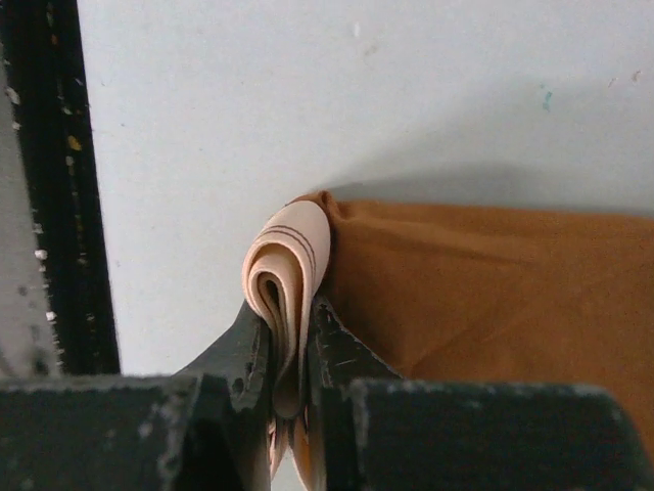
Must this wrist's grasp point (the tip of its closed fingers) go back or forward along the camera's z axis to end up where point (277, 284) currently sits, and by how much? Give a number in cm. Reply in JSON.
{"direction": "back", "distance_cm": 4.0}

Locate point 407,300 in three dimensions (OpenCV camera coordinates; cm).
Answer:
(2.4, 1.7, 13.6)

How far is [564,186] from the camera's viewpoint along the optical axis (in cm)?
12.1

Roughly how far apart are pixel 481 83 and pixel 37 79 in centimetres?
15.6

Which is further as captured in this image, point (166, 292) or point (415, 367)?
point (166, 292)

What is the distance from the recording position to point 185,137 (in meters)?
0.147

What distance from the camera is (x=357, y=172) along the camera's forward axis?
0.135m

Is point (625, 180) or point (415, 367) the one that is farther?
point (415, 367)

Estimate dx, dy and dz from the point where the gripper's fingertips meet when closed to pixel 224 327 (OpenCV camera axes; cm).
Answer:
(-2.9, 1.5, 2.3)

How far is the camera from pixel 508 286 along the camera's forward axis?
0.128 meters

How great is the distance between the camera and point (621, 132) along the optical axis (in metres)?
0.114

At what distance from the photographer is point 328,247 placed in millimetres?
131

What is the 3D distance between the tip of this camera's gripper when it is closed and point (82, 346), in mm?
127

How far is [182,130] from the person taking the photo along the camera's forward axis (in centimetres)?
14.6

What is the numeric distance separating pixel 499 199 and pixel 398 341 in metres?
0.052

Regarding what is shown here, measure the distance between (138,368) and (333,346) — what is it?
0.455ft

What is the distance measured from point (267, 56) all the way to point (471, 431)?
0.122 meters

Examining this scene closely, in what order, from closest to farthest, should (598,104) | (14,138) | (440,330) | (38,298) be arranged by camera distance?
(598,104) → (440,330) → (14,138) → (38,298)

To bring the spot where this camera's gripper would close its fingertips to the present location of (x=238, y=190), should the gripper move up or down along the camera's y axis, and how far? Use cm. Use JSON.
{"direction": "up", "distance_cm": 3.6}

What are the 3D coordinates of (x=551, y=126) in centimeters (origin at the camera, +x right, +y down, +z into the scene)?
(5.7, -3.1, 11.7)

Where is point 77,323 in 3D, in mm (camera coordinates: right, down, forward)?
(-120, 38, 202)

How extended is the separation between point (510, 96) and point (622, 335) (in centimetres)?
7.0

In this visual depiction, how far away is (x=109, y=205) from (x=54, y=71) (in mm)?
53

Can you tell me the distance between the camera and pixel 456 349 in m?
0.136

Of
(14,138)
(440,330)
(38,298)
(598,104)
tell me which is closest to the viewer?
(598,104)

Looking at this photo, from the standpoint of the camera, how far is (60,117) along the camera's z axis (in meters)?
0.164

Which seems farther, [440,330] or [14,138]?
[14,138]
